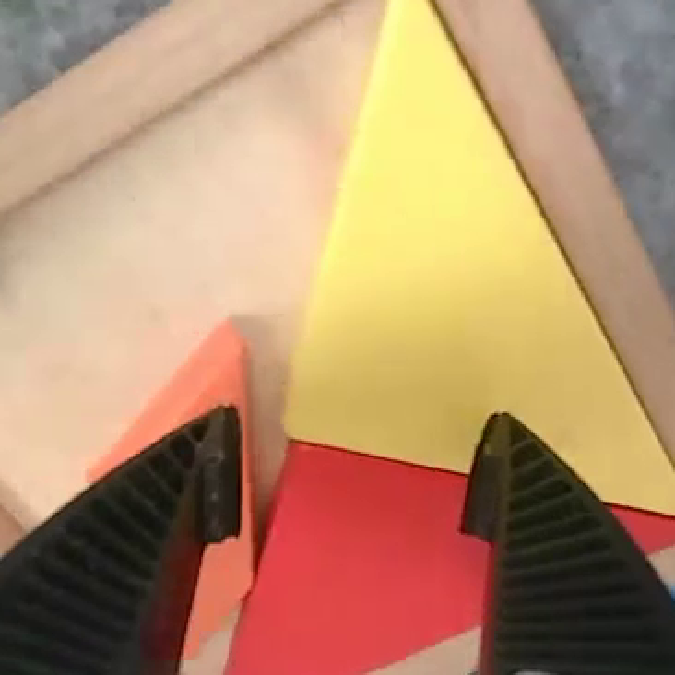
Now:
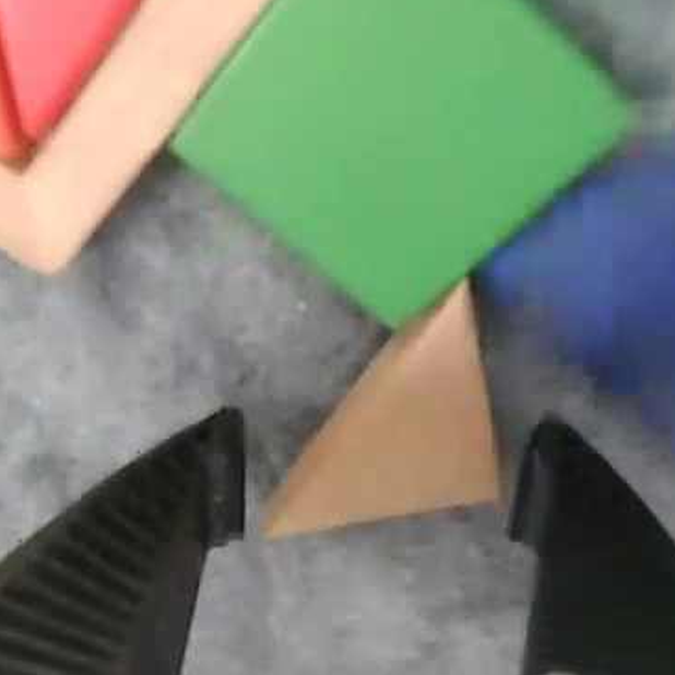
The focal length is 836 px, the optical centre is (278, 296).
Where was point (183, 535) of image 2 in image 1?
on the gripper
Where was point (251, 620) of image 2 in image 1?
out of view
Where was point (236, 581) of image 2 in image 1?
out of view
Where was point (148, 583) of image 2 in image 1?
on the gripper
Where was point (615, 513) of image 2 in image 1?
on the gripper
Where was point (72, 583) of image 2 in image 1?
on the gripper
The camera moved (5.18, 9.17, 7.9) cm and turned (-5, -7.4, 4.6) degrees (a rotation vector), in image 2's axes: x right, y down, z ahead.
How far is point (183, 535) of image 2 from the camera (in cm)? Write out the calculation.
Same point in image 1: it moves with the camera, so can't triangulate
Estimated depth ≈ 10.2 cm
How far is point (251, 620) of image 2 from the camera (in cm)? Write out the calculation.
Same point in image 1: out of view, so can't triangulate
Estimated depth ≈ 14.2 cm
